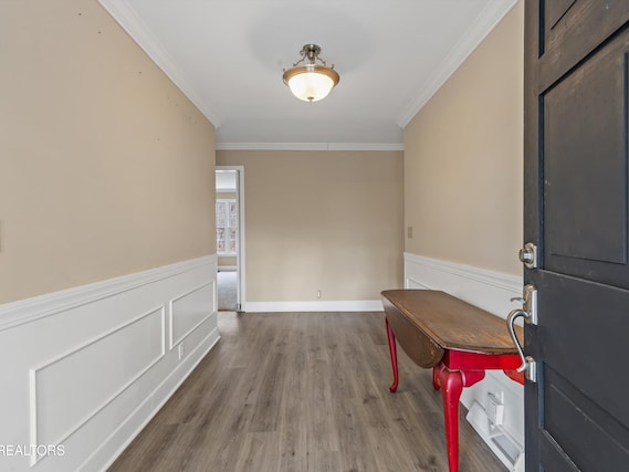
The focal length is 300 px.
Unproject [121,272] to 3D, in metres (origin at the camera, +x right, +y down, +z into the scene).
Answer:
(-1.09, 0.20, 1.70)

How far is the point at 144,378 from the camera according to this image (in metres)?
1.91

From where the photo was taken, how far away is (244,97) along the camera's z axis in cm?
281

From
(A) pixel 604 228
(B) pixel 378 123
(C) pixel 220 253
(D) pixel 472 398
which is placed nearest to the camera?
(A) pixel 604 228

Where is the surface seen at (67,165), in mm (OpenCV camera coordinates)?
(-1106, -318, 1361)

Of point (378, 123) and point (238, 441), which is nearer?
point (238, 441)

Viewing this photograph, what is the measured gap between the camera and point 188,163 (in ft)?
8.68

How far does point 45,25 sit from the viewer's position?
1.24m

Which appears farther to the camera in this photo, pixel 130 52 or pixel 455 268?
pixel 455 268

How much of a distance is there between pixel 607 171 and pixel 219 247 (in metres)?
9.66

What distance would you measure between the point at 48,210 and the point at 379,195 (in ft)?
12.4

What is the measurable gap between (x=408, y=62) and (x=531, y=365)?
2191mm

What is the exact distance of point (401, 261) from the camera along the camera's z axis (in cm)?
443

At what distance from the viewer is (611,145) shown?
22.6 inches

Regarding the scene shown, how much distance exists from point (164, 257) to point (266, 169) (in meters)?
2.45

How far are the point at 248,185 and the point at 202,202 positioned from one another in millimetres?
1423

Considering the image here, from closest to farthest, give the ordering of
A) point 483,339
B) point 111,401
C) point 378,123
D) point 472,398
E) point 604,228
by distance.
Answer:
point 604,228 < point 483,339 < point 111,401 < point 472,398 < point 378,123

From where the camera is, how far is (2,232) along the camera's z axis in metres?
1.08

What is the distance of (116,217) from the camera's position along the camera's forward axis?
168 centimetres

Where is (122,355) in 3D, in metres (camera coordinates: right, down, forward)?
(-1.08, 0.67, 1.70)

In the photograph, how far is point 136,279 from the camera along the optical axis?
1.81 m

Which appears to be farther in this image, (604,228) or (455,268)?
(455,268)

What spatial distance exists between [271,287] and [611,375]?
403cm
